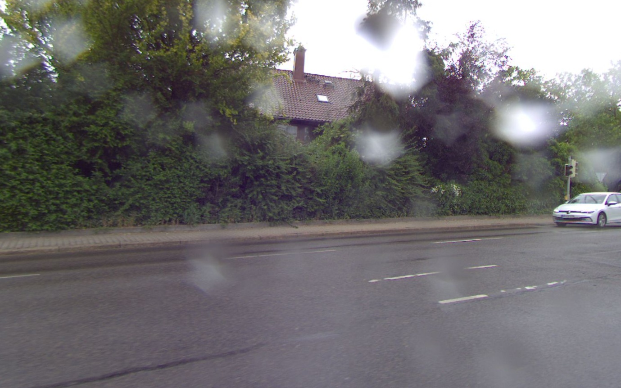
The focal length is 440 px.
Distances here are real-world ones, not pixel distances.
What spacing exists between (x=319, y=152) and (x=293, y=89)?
13021 mm

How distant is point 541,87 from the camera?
53063 mm

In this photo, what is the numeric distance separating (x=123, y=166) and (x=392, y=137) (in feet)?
36.1

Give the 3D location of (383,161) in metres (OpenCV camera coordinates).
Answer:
(3.00, -1.28, 18.15)

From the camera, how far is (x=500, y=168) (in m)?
21.7

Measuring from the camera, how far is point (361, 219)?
17.3 m

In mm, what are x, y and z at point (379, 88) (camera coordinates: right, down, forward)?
(3238, -4747, 20724)

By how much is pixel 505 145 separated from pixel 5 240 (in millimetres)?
20622

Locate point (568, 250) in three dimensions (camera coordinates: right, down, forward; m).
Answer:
(5.72, 1.19, 9.96)

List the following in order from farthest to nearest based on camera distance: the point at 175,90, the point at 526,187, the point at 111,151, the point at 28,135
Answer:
the point at 526,187 → the point at 111,151 → the point at 175,90 → the point at 28,135

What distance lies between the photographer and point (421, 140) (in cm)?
2122

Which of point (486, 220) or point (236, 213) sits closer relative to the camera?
point (236, 213)

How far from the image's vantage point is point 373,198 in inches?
696

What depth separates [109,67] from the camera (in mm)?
12601

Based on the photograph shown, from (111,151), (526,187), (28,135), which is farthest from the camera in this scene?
(526,187)

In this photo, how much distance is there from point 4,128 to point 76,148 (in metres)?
1.77

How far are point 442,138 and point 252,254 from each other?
1091cm

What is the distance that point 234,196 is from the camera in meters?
15.2

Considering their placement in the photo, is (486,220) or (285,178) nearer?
(285,178)

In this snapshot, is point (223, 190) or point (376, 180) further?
point (376, 180)

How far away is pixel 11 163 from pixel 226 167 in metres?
6.04

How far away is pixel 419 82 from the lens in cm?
1892

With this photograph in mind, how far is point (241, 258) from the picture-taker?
14989 millimetres
